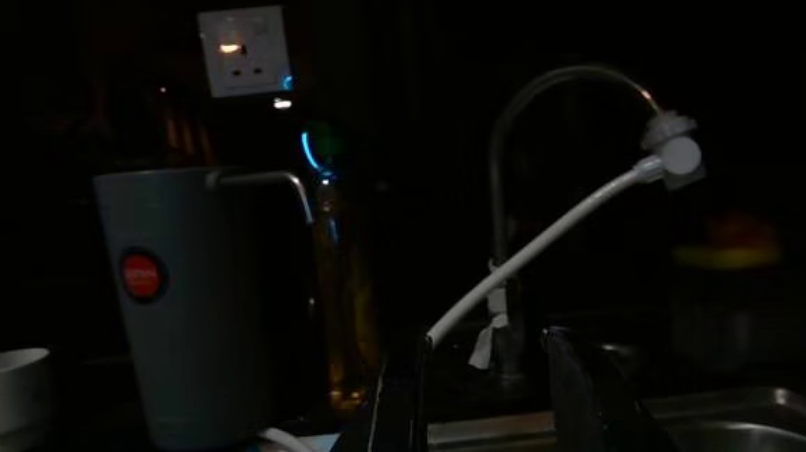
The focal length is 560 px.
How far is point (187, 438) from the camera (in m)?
0.47
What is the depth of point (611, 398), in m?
0.08
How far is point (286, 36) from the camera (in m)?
0.54
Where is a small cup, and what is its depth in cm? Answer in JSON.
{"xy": [25, 404], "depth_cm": 50.4}
